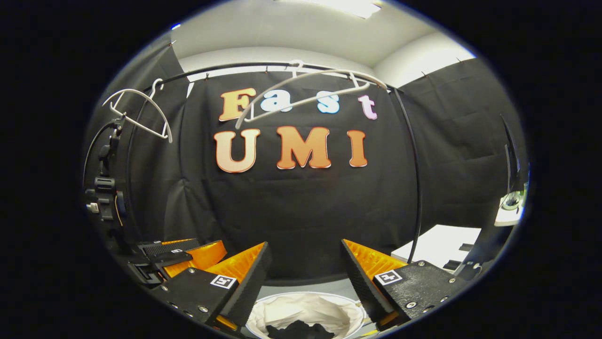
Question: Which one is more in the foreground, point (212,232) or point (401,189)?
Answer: Point (212,232)

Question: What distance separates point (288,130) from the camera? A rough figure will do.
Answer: 94 centimetres

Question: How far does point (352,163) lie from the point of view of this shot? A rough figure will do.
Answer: 98 centimetres

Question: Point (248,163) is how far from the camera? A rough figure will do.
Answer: 91 centimetres

